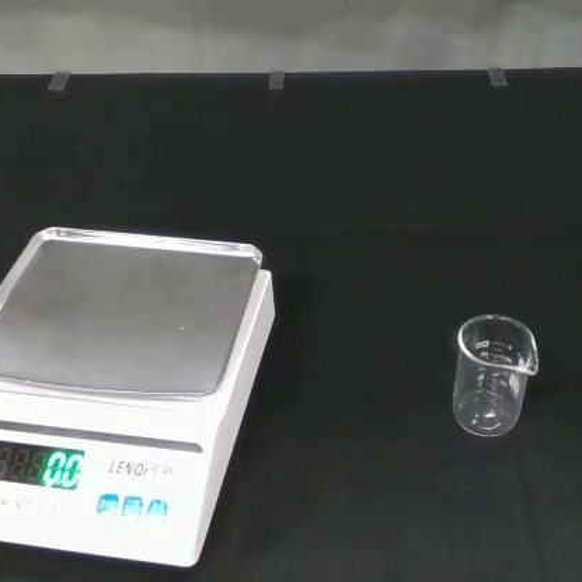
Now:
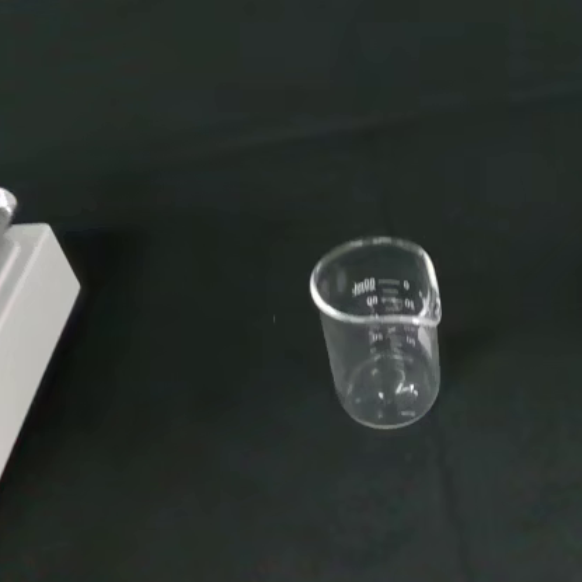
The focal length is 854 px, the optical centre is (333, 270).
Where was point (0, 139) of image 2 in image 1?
[198, 195]
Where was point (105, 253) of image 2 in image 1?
[286, 292]
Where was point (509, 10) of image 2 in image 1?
[570, 159]
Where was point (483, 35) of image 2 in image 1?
[550, 175]
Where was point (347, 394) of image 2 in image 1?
[458, 410]
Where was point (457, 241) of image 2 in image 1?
[530, 323]
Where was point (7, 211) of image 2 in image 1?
[255, 260]
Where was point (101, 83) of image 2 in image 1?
[269, 164]
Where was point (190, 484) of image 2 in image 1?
[358, 450]
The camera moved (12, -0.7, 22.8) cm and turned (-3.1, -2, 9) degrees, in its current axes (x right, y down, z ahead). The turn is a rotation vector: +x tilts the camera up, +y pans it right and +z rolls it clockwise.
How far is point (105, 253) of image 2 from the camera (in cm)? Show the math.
Same point in image 1: (286, 292)
Lens distortion: small
Corrected for the turn = (286, 292) rotated by (3.1, 2, -9) degrees = (316, 251)
Disparity in x = 316 - 105 = 211 px
Pixels from centre = 316 - 333 = -17 px
Depth = (focal length × move right - pixels from centre × move ahead) / disparity = (854 × 12 - (-17) × 22.8) / 211 = (10248 - (-387.6)) / 211 = 10635.6 / 211 = 50.4 cm
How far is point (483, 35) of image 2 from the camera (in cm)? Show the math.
Same point in image 1: (550, 175)
Lens distortion: small
Corrected for the turn = (550, 175) rotated by (3.1, 2, -9) degrees = (562, 91)
Disparity in x = 562 - 483 = 79 px
Pixels from centre = 562 - 333 = 229 px
Depth = (focal length × move right - pixels from centre × move ahead) / disparity = (854 × 12 - 229 × 22.8) / 79 = (10248 - 5221.2) / 79 = 5026.8 / 79 = 63.6 cm
